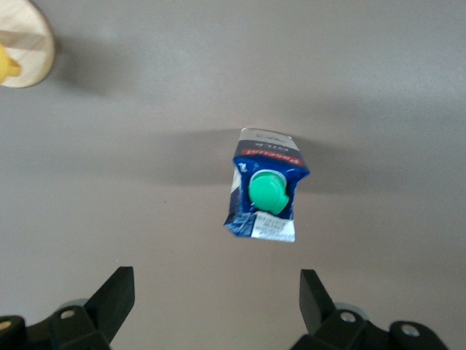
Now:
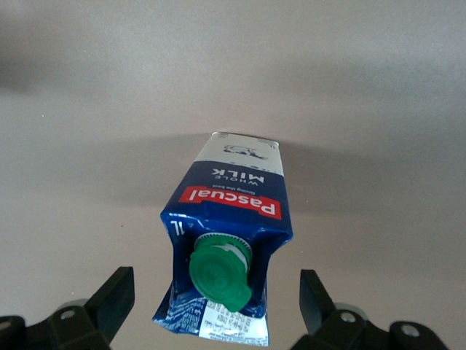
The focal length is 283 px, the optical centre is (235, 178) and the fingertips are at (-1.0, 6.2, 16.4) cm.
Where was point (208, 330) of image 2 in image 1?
[257, 232]
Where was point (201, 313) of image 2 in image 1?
[253, 223]
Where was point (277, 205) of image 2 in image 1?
[299, 160]
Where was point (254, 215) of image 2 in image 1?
[286, 162]
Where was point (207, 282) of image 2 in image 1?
[260, 196]
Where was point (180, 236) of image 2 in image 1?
[244, 173]
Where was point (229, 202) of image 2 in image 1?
[271, 156]
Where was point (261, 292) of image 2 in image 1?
[291, 206]
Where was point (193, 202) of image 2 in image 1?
[249, 155]
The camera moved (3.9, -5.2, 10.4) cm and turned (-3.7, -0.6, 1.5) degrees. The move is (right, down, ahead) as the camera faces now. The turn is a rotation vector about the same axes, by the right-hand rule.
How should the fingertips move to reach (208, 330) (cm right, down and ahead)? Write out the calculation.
Match in image 1: (257, 232)
Lens distortion: small
With the camera's turn undone = (257, 232) rotated by (3.7, 0.6, -1.5) degrees = (261, 213)
Disparity in y = 213 - 330 = -117 px
Pixels from centre = 213 - 178 = 35 px
Depth = (focal length * move down - pixels from centre * move ahead) / disparity = (283 * (-5.2) - 35 * 10.4) / (-117) = (-1471.6 - 364) / (-117) = -1835.6 / (-117) = 15.7 cm
Right of the camera = (x - centre x) * depth / focal length = (208 - 235) * 15.7 / 283 = -1.5 cm
Down from the camera = (y - centre y) * depth / focal length = (330 - 178) * 15.7 / 283 = 8.4 cm
From the fingertips = (right, down, depth) - fingertips = (-1.5, 8.4, 15.7) - (-1.0, 6.2, 16.4) = (-0.5, 2.2, -0.7) cm
If I closed now, would that point be between the fingertips? no
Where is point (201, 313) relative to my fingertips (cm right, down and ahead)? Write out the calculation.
Match in image 1: (253, 223)
Lens distortion: small
With the camera's turn undone = (253, 223) rotated by (3.7, 0.6, -1.5) degrees = (257, 204)
Disparity in y = 204 - 313 = -109 px
Pixels from centre = 204 - 178 = 26 px
Depth = (focal length * move down - pixels from centre * move ahead) / disparity = (283 * (-5.2) - 26 * 10.4) / (-109) = (-1471.6 - 270.4) / (-109) = -1742 / (-109) = 16.0 cm
Right of the camera = (x - centre x) * depth / focal length = (201 - 235) * 16.0 / 283 = -1.9 cm
Down from the camera = (y - centre y) * depth / focal length = (313 - 178) * 16.0 / 283 = 7.6 cm
From the fingertips = (right, down, depth) - fingertips = (-1.9, 7.6, 16.0) - (-1.0, 6.2, 16.4) = (-0.9, 1.4, -0.4) cm
If I closed now, would that point be between the fingertips? maybe
